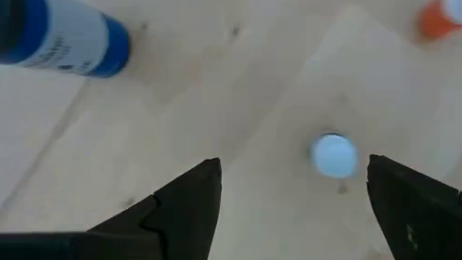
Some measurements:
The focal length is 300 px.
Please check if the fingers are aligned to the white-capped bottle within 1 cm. no
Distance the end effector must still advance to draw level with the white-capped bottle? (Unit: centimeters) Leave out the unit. 2.3
